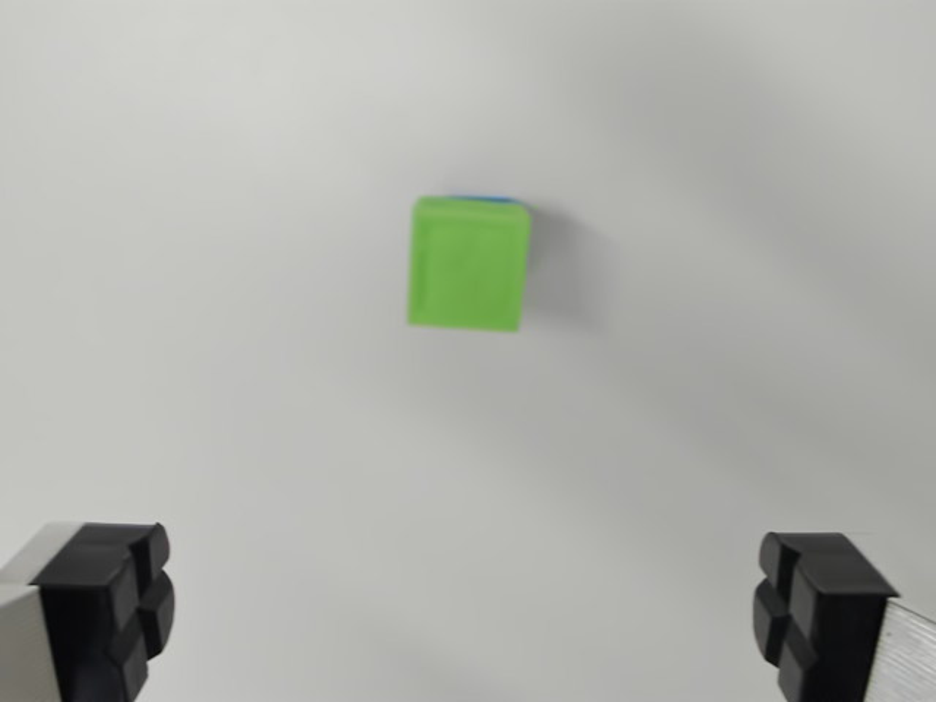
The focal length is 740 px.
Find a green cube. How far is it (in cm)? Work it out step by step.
Position in the image: (470, 242)
Opposite edges: (412, 259), (526, 267)
Apparent span = sqrt((526 - 412)^2 + (267 - 259)^2) = 114 px
True span ≈ 5.3 cm
Distance from the camera = focal length * true span / apparent span = 740 * 5.3 / 114 = 34.4 cm
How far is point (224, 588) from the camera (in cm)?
50.8
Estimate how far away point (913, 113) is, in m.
0.419
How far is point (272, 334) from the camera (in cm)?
45.8
